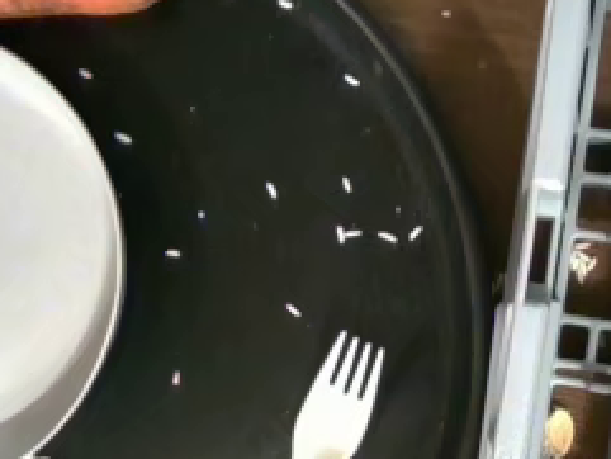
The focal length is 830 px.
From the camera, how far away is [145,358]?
1.113 ft

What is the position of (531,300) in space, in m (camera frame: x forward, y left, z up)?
(0.214, -0.061, -0.019)

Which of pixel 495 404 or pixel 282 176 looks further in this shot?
pixel 282 176

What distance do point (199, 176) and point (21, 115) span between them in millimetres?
78

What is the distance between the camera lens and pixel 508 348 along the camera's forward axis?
208 millimetres

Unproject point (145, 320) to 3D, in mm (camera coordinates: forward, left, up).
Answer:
(340, 62, -37)

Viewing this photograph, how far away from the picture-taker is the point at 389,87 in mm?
313

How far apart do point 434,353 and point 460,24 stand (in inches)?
5.02

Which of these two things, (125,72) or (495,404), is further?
(125,72)

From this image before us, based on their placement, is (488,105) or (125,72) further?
(125,72)

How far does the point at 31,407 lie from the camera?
35.0cm

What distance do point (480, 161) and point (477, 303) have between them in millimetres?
55

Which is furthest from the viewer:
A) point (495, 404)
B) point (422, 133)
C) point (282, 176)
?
point (282, 176)

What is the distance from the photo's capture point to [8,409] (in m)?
0.354

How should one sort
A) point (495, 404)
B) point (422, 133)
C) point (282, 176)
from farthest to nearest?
point (282, 176), point (422, 133), point (495, 404)

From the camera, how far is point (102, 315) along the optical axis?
0.337 m

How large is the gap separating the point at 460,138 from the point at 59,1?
6.44 inches

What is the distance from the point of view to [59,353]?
0.349m

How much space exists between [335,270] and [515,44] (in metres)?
0.111

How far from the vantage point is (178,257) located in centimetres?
33.9

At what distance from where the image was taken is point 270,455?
0.322 metres

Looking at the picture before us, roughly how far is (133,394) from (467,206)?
0.154 meters

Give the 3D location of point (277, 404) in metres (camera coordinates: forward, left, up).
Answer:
(0.323, 0.010, -0.069)
